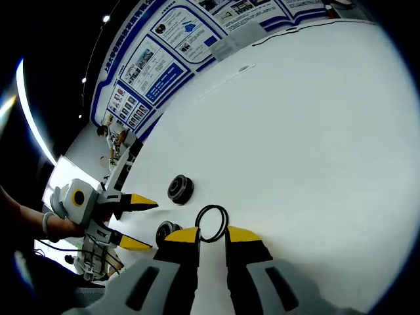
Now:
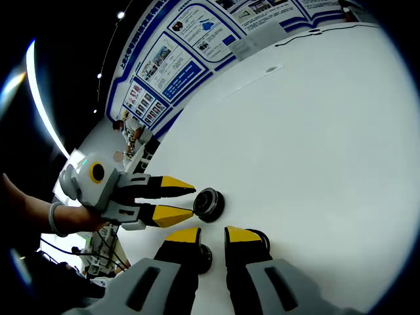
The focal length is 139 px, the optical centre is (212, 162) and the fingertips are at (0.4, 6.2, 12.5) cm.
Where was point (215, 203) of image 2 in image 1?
[184, 186]
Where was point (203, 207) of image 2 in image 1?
[174, 191]
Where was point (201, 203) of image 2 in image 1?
[172, 187]
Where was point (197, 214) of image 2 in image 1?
[170, 198]
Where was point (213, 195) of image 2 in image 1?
[183, 180]
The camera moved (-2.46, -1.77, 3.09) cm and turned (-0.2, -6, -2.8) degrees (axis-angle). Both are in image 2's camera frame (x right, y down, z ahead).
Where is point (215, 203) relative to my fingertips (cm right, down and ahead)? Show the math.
Same point in image 1: (184, 186)
Lens distortion: small
With the camera's turn undone = (184, 186) rotated by (0.2, 6, 2.8) degrees = (198, 184)
Shift in y = 184 - 203 = -19 px
Pixels from centre = 184 - 162 = 22 px
Depth = (focal length × move down - pixels from centre × move ahead) / shift = (139 × (-1.77) - 22 × 3.09) / (-19) = (-246.03 - 67.98) / (-19) = -314.01 / (-19) = 16.5 cm
Right of the camera = (x - centre x) × depth / focal length = (215 - 212) × 16.5 / 139 = 0.4 cm
Down from the camera = (y - centre y) × depth / focal length = (203 - 162) × 16.5 / 139 = 4.9 cm
Offset = (right, down, depth) - fingertips = (0.4, 4.9, 16.5) - (0.4, 6.2, 12.5) = (0.0, -1.3, 4.0) cm
If I closed now, would that point be between the fingertips? no
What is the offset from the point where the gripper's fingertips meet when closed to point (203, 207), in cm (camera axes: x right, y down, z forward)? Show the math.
Same point in image 1: (174, 191)
Lens distortion: small
With the camera's turn undone = (174, 191) rotated by (0.2, 6, 2.8) degrees = (188, 188)
Shift in y = 188 - 207 = -19 px
Pixels from centre = 188 - 162 = 26 px
Depth = (focal length × move down - pixels from centre × move ahead) / shift = (139 × (-1.77) - 26 × 3.09) / (-19) = (-246.03 - 80.34) / (-19) = -326.37 / (-19) = 17.2 cm
Right of the camera ≈ -1.2 cm
Down from the camera ≈ 5.9 cm
Offset = (right, down, depth) - fingertips = (-1.2, 5.9, 17.2) - (0.4, 6.2, 12.5) = (-1.6, -0.3, 4.7) cm
If I closed now, would that point be between the fingertips? no
